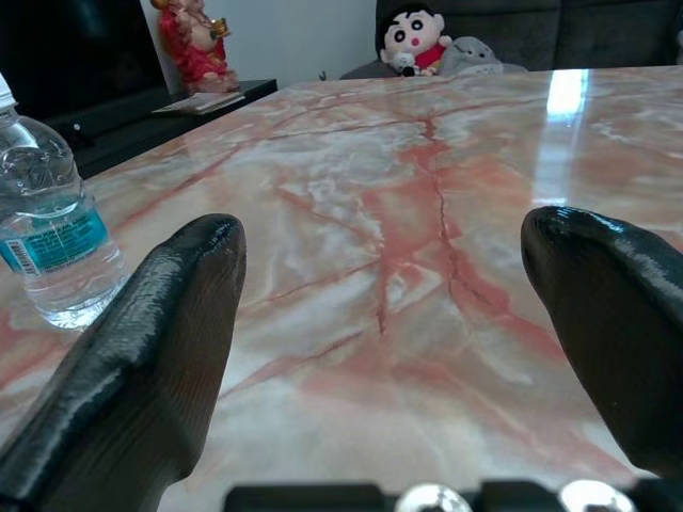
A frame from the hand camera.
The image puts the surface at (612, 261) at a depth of 2.8 inches.
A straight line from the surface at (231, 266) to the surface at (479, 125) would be 17.7 inches long.
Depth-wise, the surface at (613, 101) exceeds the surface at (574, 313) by 16.2 inches.
